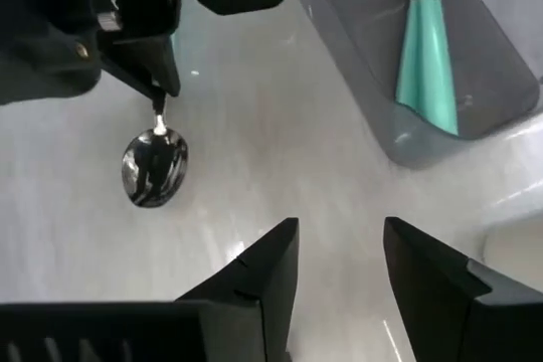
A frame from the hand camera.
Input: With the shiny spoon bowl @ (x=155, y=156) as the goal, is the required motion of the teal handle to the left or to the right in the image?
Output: left
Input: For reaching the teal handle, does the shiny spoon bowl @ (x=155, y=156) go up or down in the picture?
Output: up
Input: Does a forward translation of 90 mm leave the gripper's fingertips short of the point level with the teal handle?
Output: Yes.
